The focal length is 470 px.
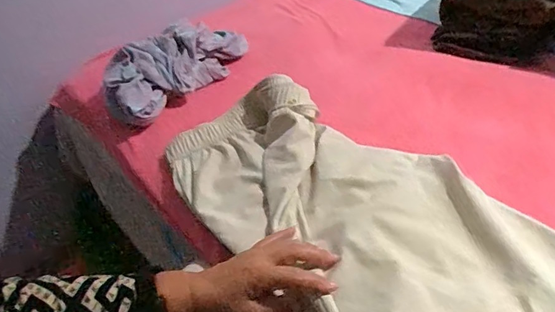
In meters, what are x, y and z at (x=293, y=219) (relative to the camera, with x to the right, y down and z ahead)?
(0.021, 0.081, 0.601)

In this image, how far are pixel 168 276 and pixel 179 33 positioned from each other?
1.741ft

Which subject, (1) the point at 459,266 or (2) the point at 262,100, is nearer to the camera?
(1) the point at 459,266

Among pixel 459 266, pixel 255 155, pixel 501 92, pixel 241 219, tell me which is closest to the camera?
pixel 459 266

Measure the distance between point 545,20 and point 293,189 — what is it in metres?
0.581

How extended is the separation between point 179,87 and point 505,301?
2.060ft

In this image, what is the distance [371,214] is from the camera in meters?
0.591

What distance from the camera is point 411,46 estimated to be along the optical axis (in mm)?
1019

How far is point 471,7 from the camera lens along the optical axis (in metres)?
0.935

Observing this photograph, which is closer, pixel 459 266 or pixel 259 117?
pixel 459 266

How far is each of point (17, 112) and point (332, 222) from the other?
79.1cm

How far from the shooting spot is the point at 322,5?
120.2 cm

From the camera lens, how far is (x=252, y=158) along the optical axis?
717 mm

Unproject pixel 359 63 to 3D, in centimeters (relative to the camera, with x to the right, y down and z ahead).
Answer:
(17.3, -19.7, 100.9)

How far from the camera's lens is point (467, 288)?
1.616ft

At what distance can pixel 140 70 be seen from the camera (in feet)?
2.761

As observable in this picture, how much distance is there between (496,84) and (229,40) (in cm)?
53.0

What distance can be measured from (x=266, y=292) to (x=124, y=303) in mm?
151

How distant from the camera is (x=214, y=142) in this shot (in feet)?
2.515

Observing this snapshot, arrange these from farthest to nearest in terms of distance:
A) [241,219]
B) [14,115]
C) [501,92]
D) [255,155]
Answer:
[14,115]
[501,92]
[255,155]
[241,219]

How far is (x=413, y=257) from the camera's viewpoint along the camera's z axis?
53.2 cm

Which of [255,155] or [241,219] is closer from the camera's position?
[241,219]

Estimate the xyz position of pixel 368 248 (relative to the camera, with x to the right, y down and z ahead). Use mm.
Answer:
(106, 108, 552)
